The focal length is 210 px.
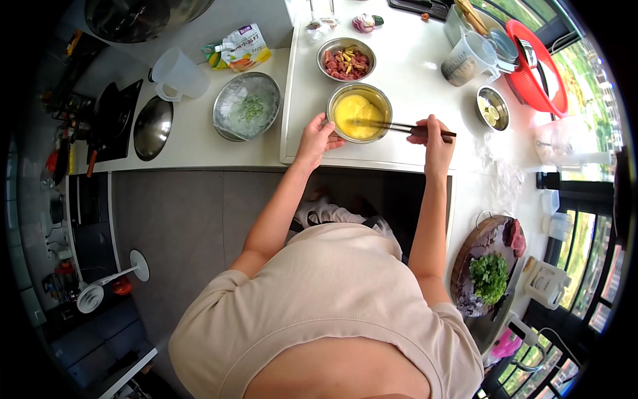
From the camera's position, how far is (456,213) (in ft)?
1.530

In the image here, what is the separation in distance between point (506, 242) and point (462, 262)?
0.183m

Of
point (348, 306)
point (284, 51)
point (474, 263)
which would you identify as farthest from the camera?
point (284, 51)

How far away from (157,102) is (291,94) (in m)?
0.616

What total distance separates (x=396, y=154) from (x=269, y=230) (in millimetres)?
343

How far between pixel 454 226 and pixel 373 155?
0.979ft

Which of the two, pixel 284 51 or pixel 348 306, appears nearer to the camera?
pixel 348 306

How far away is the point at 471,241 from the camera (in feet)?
1.453

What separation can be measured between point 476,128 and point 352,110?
38.5cm

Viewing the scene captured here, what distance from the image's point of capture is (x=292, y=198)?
396 millimetres

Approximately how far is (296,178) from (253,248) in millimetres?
159

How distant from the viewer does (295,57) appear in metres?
0.462

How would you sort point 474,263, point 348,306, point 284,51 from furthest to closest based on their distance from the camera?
point 284,51 → point 474,263 → point 348,306

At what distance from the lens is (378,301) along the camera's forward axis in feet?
0.645

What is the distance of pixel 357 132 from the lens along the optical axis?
440mm

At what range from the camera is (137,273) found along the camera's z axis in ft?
4.651

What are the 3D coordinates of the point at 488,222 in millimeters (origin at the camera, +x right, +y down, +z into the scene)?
(485, 68, 434)

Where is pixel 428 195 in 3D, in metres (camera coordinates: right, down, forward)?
(0.203, -0.005, 0.344)

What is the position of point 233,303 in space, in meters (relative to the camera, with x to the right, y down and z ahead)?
(-0.089, 0.109, 0.178)

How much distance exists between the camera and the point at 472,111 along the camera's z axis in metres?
0.439

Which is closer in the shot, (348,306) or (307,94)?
(348,306)

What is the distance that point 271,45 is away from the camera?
563 millimetres
